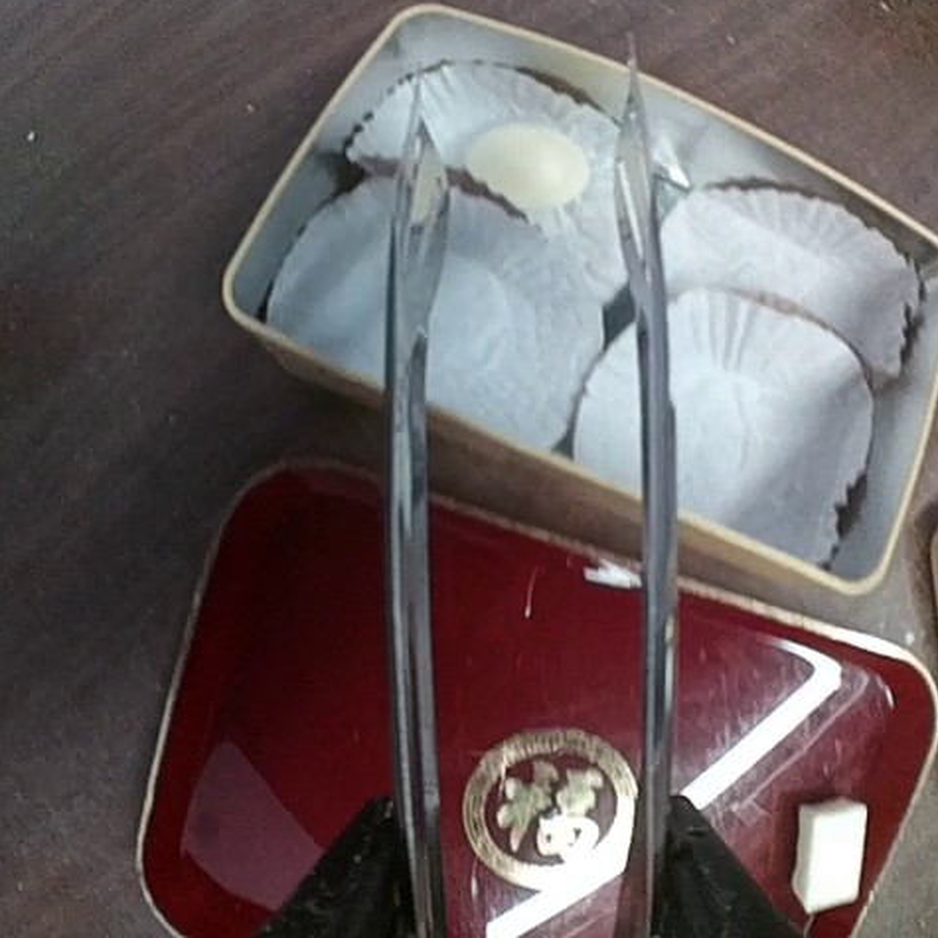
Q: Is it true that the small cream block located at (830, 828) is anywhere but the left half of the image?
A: Yes.
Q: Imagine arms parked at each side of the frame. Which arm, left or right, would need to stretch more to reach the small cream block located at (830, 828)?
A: Left.
